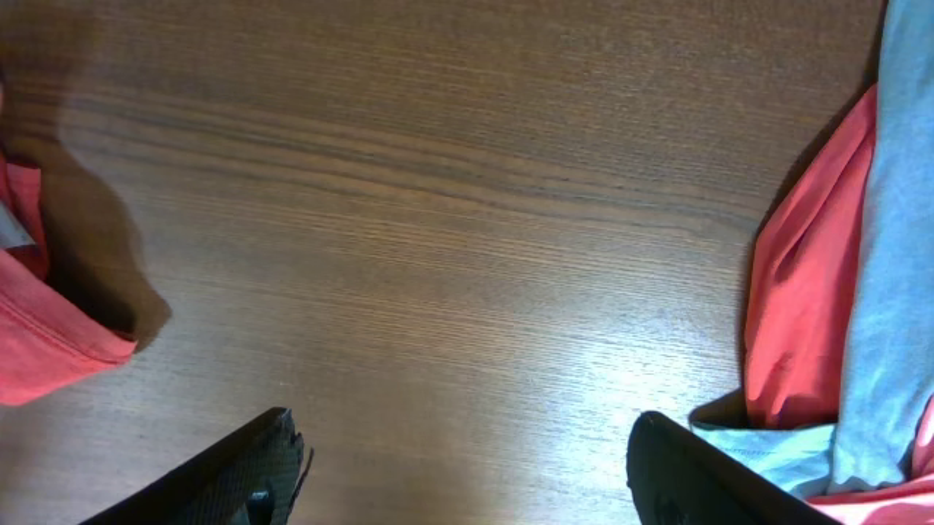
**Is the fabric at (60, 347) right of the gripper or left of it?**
Relative to the end effector, the fabric at (60, 347) falls on the left.

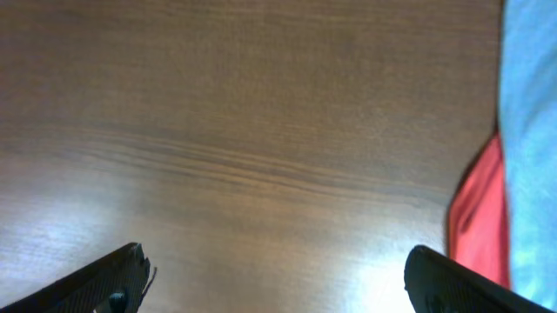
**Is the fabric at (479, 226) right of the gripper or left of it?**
Relative to the end effector, the fabric at (479, 226) falls on the right.

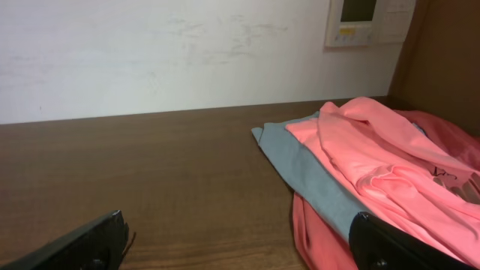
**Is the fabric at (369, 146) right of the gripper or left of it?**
Relative to the end effector, the fabric at (369, 146) falls on the right.

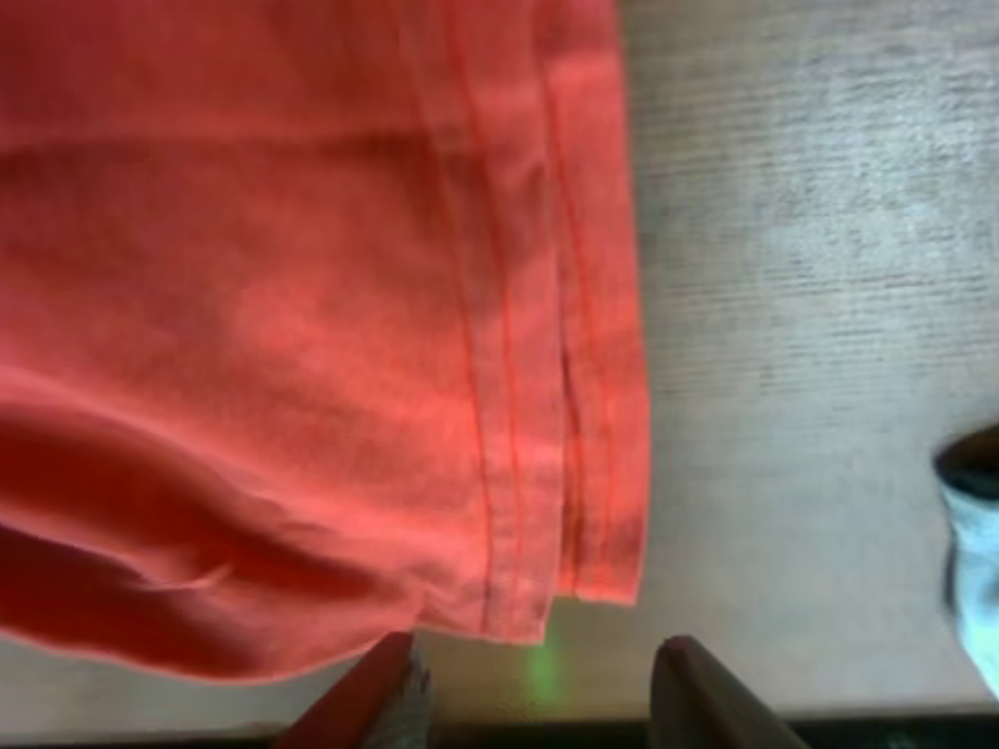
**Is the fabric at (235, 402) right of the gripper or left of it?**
Relative to the end effector, the fabric at (235, 402) falls on the left.

